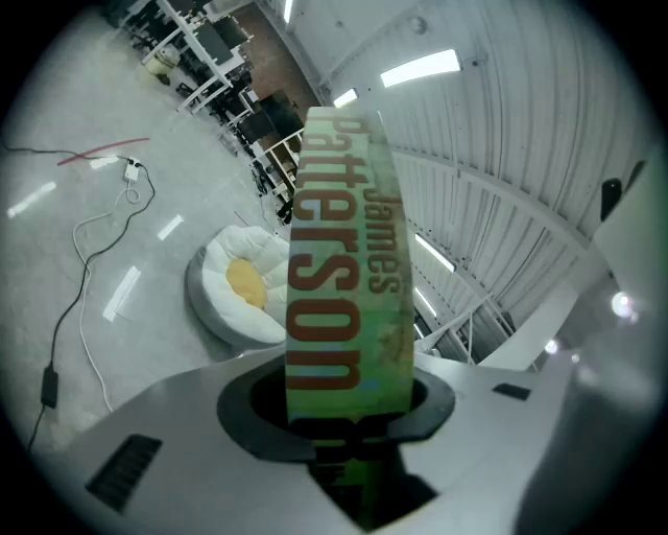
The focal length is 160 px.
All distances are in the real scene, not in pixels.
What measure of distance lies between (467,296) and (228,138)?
669.5 centimetres

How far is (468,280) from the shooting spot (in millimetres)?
2603

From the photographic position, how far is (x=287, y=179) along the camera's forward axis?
4456 mm

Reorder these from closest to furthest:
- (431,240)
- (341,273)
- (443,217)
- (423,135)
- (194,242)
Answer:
1. (341,273)
2. (194,242)
3. (423,135)
4. (443,217)
5. (431,240)

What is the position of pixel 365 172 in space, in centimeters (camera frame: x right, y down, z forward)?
(1.5, -4.7, 7.1)

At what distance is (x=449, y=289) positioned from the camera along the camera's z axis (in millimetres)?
3871

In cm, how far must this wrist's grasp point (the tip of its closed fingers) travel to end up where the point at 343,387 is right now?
5.7

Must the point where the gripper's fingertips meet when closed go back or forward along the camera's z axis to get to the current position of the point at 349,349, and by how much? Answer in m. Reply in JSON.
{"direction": "back", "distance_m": 0.054}

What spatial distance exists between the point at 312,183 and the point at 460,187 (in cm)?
298.2

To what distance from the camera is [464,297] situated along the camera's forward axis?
3.241m

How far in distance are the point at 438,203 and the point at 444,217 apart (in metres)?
0.317

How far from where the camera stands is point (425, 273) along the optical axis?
497.6 centimetres

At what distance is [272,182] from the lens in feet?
13.790

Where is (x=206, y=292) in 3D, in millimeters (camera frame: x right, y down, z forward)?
(-680, 131, 694)

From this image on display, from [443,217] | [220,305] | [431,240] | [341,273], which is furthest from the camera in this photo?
[431,240]

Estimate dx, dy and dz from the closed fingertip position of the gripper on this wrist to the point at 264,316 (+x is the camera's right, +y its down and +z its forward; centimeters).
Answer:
(-46.2, 26.3, 83.7)

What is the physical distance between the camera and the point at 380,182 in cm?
7.0

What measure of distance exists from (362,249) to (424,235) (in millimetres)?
4422

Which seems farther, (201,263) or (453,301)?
(453,301)

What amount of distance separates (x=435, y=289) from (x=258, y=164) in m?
6.719

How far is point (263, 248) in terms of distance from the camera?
3.985 ft

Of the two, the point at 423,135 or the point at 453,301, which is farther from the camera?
the point at 453,301

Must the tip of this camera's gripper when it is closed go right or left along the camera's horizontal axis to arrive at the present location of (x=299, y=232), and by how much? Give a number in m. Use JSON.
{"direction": "left", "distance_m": 0.023}

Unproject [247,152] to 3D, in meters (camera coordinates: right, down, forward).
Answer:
(-2.500, -3.322, 3.605)

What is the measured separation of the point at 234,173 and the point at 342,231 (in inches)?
129.13

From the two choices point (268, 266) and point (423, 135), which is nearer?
point (268, 266)

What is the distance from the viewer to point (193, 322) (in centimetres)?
70.8
